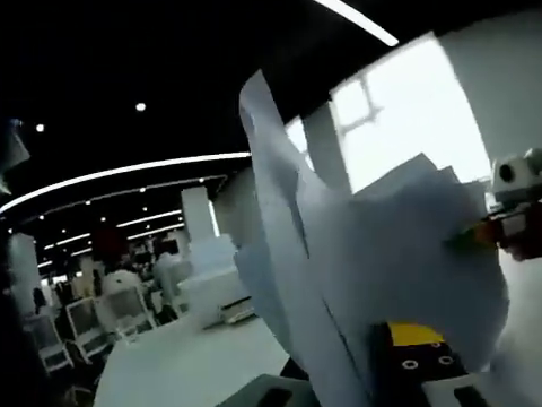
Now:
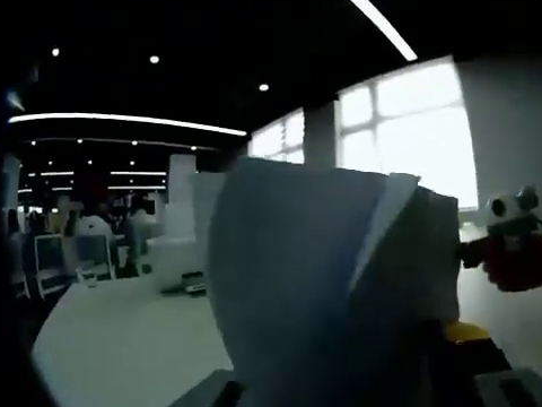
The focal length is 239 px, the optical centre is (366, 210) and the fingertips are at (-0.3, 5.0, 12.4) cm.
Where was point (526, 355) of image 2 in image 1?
out of view
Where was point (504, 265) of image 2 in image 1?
[518, 233]
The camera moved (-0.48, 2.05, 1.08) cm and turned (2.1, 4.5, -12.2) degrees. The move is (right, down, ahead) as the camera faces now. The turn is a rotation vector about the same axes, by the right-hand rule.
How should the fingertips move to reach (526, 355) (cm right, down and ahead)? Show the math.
Same point in image 1: out of view, so can't triangulate
Estimated depth ≈ 21.1 cm
Right of the camera ≈ 20.6 cm
Down from the camera ≈ 18.6 cm
Offset = (right, down, depth) - fingertips = (20.6, 18.6, 21.1) - (-0.3, 5.0, 12.4) = (20.9, 13.6, 8.7) cm
Is that point where the fingertips would close? no
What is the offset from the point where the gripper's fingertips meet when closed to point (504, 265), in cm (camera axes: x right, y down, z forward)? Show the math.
Same point in image 1: (518, 233)
Lens distortion: too large to triangulate
Estimated depth ≈ 29.7 cm
Right of the camera ≈ 19.9 cm
Down from the camera ≈ 7.9 cm
Offset = (right, down, depth) - fingertips = (19.9, 7.9, 29.7) - (-0.3, 5.0, 12.4) = (20.2, 2.9, 17.3) cm
Is that point where the fingertips would close? no
